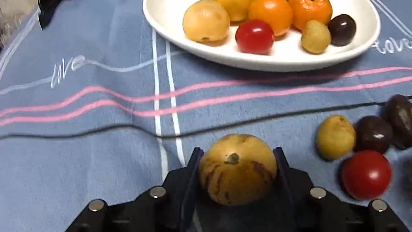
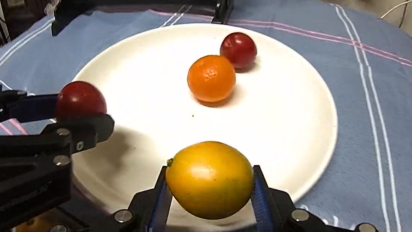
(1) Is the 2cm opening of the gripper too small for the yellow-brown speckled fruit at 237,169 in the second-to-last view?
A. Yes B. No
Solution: A.
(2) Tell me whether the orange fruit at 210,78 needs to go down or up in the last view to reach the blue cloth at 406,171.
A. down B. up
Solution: A.
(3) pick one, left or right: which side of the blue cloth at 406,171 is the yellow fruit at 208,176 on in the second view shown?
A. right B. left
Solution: B.
